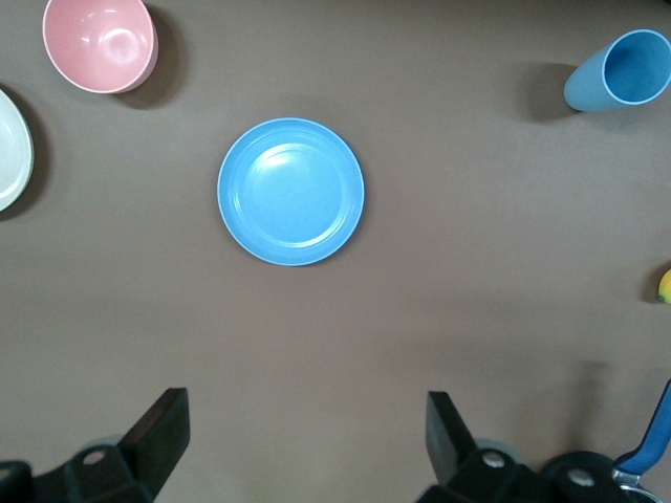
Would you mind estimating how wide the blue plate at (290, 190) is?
19.9 cm

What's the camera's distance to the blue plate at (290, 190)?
56.2 cm

